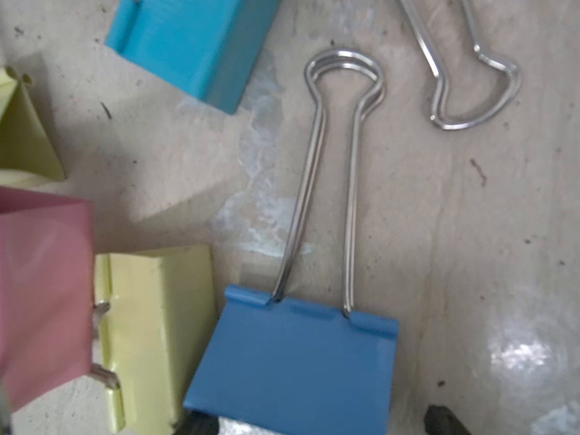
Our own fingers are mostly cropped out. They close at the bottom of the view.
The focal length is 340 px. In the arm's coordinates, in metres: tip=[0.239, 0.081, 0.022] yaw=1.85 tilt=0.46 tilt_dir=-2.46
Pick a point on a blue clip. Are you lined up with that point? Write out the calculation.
Blue clip: at (297, 365)
Going straight down, the gripper lands at: (330, 406)
Gap right in the image ≈ -0.006 m
Gap up in the image ≈ 0.018 m
Image right, in the arm's axes = (cos(yaw), sin(yaw)) = (cos(1.85), sin(1.85)) = (-0.276, 0.961)
Image up, in the arm's axes = (-sin(yaw), cos(yaw)) = (-0.961, -0.276)
Move = gap right × image right + gap up × image up = -0.006 × (-0.276, 0.961) + 0.018 × (-0.961, -0.276) = (-0.016, -0.011) m
New position = tip + move = (0.239, 0.081) + (-0.016, -0.011) = (0.223, 0.070) m
Length of the move = √((-0.016)² + (-0.011)²) = 0.019 m
Lined up (within 0.02 m)? 0.019 < 0.02, so yes
